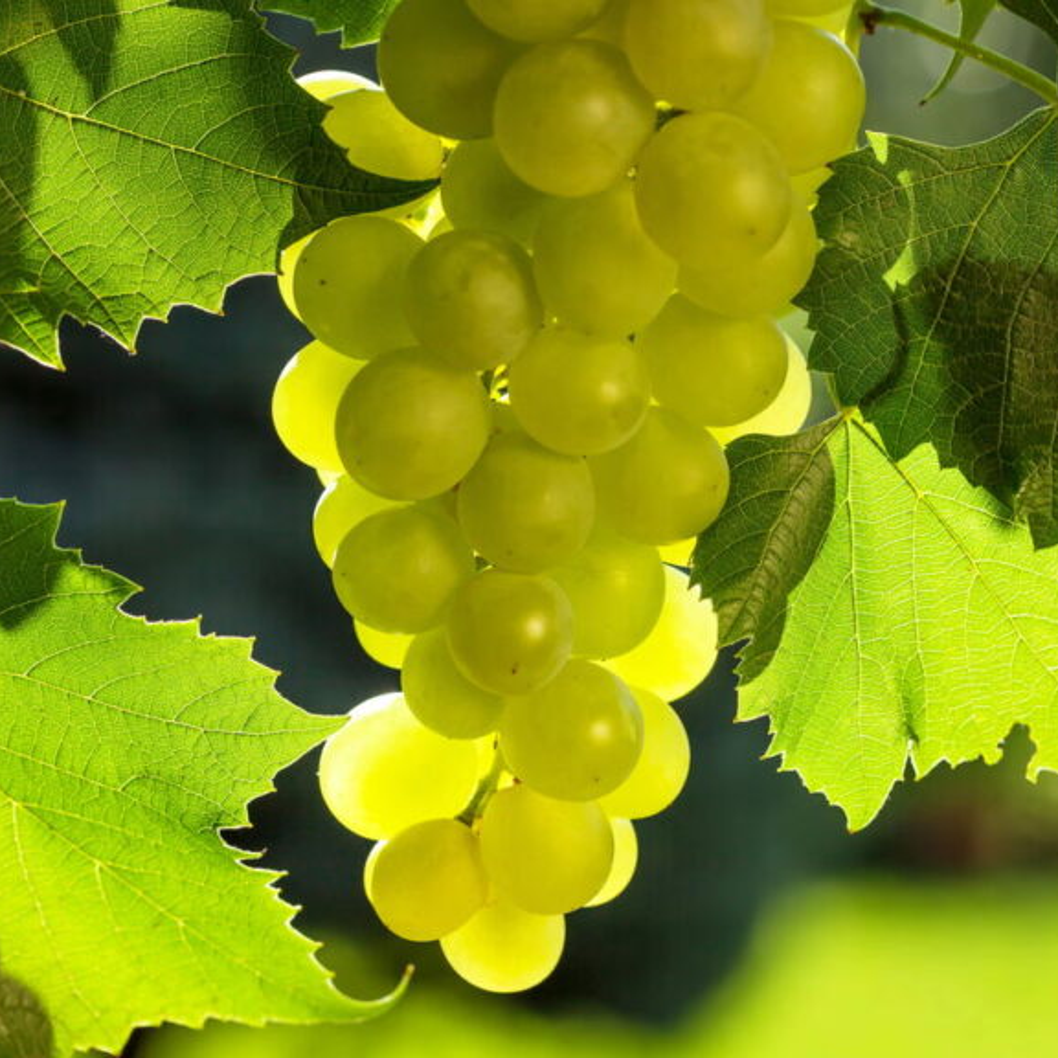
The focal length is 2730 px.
The real-world width of the green grape at (395, 770) is close to 0.7 in.
